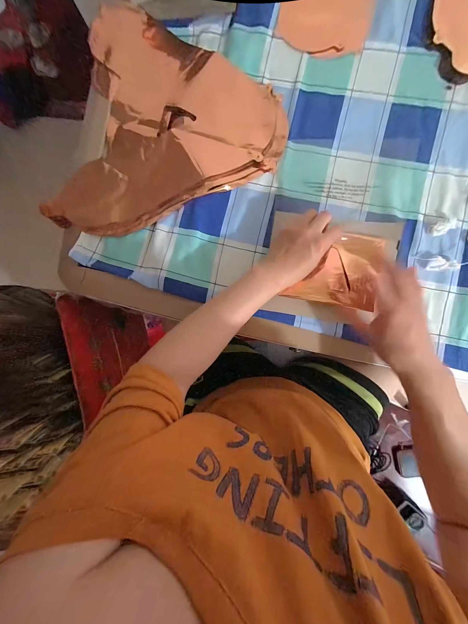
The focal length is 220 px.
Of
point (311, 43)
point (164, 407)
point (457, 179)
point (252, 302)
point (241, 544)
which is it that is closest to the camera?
point (241, 544)

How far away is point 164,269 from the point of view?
356 millimetres

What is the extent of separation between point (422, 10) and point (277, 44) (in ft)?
0.743

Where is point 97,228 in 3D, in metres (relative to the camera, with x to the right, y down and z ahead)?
(-0.238, -0.146, 0.377)

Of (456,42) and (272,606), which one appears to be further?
(456,42)

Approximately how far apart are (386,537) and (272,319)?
0.843 feet

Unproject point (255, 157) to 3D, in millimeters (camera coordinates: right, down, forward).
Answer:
(33, -250, 353)

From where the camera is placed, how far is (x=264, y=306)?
0.349 metres

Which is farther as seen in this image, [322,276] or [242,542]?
[322,276]

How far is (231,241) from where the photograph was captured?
14.27 inches

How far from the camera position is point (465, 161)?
1.113ft

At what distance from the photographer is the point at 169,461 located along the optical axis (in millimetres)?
210

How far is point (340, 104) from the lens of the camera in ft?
1.163

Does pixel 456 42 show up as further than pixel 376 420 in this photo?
No

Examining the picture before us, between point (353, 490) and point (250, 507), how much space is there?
0.387ft

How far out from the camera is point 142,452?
0.652 ft

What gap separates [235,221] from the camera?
0.360 meters

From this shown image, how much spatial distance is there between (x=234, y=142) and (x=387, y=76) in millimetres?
261

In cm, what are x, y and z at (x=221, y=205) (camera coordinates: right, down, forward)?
(-2.2, -17.9, 36.3)

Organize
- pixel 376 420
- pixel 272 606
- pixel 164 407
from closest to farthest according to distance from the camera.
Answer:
pixel 272 606, pixel 164 407, pixel 376 420

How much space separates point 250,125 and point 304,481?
49.9 cm

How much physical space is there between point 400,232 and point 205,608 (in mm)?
449

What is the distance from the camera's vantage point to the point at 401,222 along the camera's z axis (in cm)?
32.9
